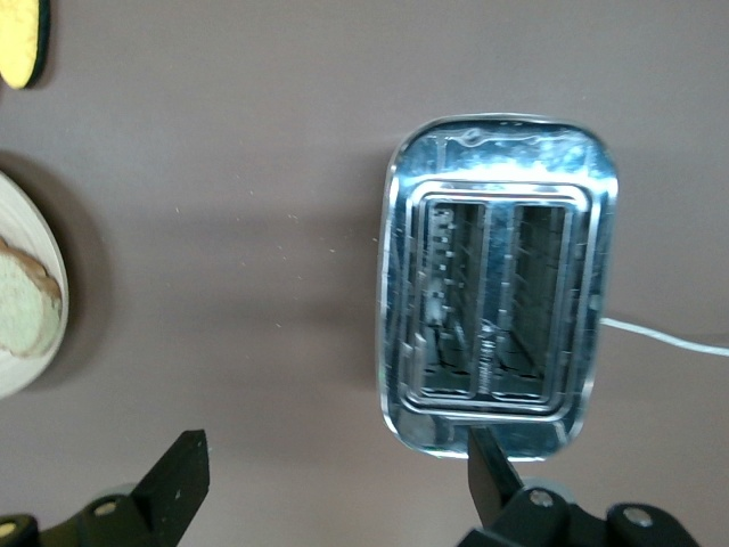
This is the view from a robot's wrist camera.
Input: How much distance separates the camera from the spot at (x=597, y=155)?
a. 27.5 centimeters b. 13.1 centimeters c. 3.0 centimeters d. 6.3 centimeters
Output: a
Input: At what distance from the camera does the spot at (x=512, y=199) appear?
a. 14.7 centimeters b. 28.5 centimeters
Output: b
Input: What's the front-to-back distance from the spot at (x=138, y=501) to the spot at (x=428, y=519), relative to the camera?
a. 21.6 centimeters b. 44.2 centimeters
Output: b
